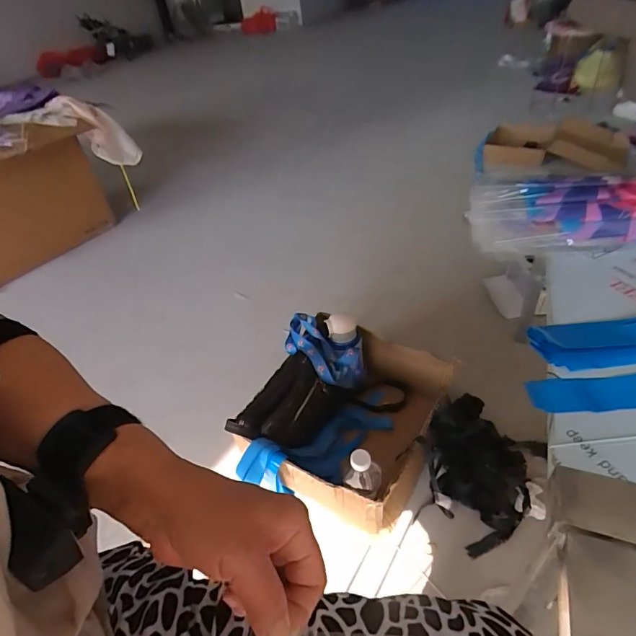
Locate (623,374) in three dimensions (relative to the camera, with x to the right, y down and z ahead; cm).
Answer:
(34.7, 6.4, 47.6)

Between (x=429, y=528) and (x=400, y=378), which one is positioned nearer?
(x=429, y=528)

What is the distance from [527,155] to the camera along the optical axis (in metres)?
1.88

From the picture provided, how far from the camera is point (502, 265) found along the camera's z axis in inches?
52.42

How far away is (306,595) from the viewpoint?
241mm

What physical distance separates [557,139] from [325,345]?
65.71 inches

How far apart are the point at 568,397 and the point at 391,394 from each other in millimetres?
584

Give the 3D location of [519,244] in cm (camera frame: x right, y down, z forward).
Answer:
(31.8, -11.6, 66.0)

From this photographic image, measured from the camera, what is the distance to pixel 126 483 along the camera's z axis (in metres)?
0.24

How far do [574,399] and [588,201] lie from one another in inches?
13.19

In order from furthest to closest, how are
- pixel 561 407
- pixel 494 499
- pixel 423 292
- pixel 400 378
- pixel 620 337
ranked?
pixel 423 292 > pixel 400 378 > pixel 494 499 > pixel 620 337 > pixel 561 407

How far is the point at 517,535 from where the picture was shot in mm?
768

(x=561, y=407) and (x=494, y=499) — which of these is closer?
(x=561, y=407)

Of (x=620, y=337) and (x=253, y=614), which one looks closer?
(x=253, y=614)

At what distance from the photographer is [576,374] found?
47.9cm

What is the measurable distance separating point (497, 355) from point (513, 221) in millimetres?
599

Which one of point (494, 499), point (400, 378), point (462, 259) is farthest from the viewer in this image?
point (462, 259)

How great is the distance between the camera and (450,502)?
80.7 cm

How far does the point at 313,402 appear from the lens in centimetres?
89.3

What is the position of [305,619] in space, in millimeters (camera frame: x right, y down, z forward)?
(-7, 168, 234)

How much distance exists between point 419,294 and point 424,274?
0.294 ft

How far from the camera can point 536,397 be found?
45.8 cm

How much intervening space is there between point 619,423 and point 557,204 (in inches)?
13.98
